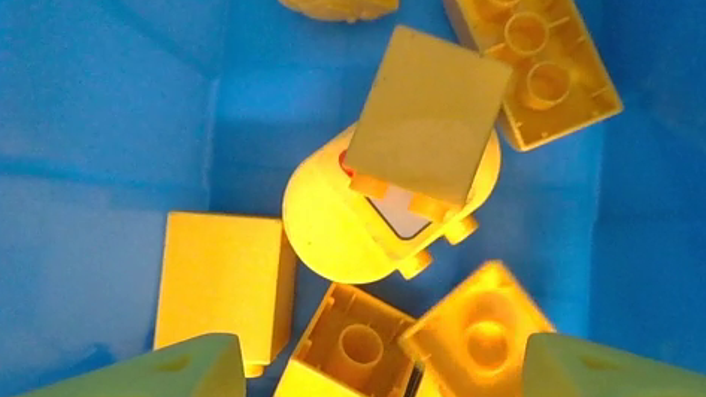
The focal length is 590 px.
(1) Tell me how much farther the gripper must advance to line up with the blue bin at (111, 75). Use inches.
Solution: about 2.1 inches
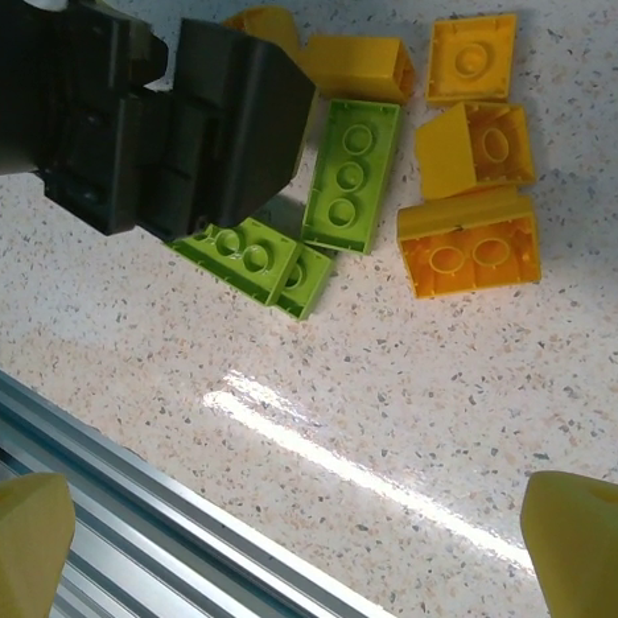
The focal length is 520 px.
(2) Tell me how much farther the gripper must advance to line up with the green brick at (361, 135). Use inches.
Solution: about 6.6 inches
